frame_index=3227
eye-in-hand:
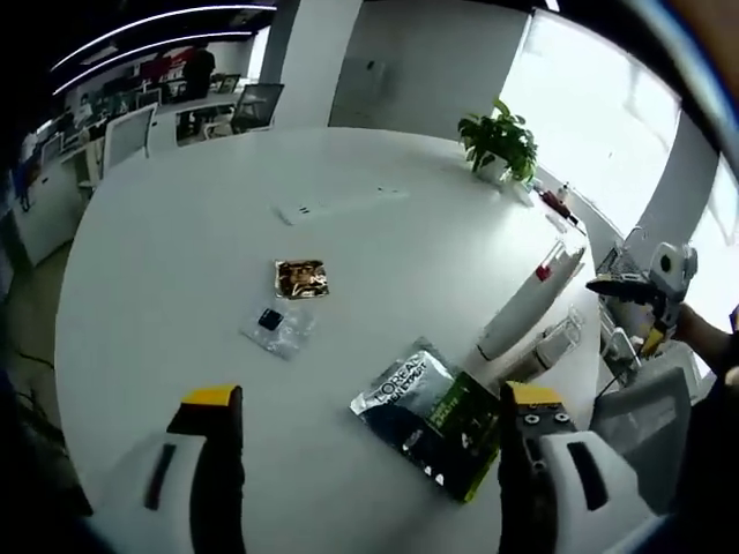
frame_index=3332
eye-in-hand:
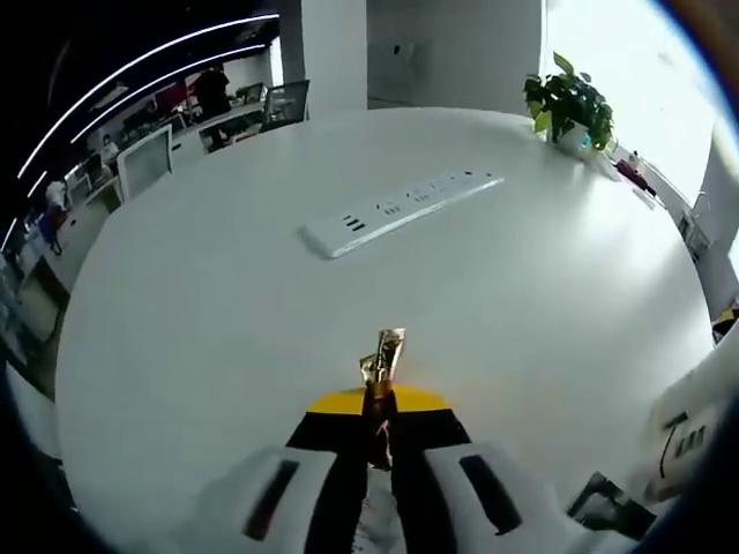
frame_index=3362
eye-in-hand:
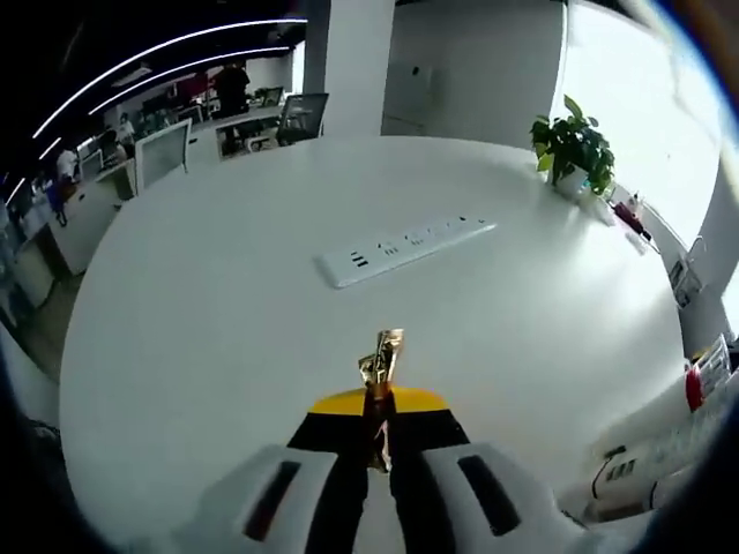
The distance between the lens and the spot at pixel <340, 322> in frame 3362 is 22 centimeters.
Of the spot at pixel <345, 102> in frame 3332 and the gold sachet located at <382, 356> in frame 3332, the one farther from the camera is the spot at pixel <345, 102> in frame 3332.
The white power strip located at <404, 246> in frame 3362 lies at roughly 31 centimeters from the camera.
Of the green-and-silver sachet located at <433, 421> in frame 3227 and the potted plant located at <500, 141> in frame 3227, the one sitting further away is the potted plant.
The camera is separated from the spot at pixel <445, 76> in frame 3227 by 188 centimeters.
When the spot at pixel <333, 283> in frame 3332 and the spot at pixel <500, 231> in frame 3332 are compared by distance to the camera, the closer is the spot at pixel <333, 283> in frame 3332.
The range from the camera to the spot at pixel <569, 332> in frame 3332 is 14 centimeters.
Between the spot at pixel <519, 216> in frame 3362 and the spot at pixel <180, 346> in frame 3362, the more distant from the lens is the spot at pixel <519, 216> in frame 3362.
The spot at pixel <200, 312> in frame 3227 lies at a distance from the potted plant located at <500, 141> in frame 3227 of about 102 centimeters.
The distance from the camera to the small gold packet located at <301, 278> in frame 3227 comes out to 29 centimeters.
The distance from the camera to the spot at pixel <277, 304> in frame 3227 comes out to 25 centimeters.
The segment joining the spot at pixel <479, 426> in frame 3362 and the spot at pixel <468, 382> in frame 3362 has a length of 4 centimeters.
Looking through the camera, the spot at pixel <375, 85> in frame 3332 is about 254 centimeters away.
